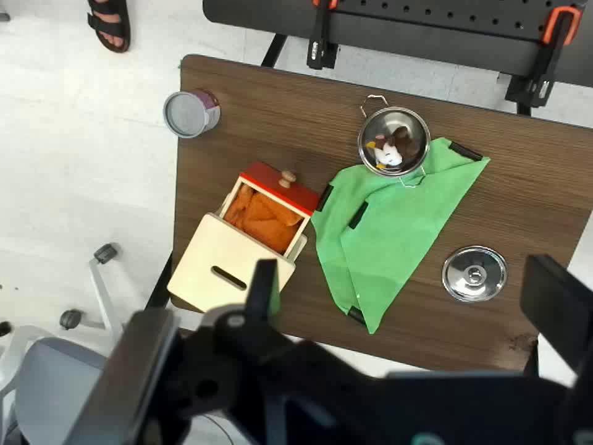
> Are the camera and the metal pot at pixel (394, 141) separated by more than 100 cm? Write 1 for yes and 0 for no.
0
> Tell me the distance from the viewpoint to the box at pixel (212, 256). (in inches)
26.6 in
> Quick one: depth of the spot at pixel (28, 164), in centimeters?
173.7 cm
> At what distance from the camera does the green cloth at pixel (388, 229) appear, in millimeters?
694 mm
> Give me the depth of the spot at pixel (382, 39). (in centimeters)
54.1 cm
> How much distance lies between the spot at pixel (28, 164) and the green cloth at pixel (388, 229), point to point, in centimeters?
154.9 cm
